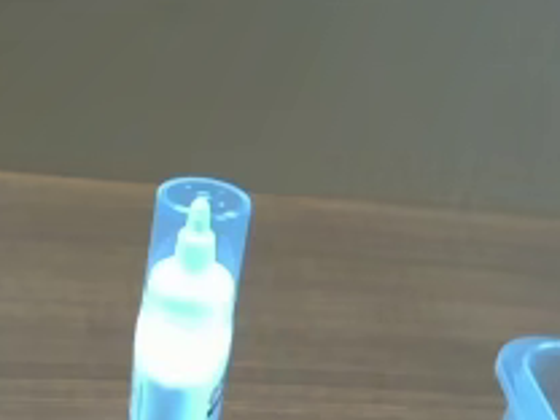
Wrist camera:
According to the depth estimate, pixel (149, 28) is 58.6 cm from the camera.
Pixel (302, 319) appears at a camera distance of 49.5 cm.
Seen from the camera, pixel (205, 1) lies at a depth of 58.5 cm.
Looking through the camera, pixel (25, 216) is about 55.0 cm away.
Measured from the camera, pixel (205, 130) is 62.3 cm away.
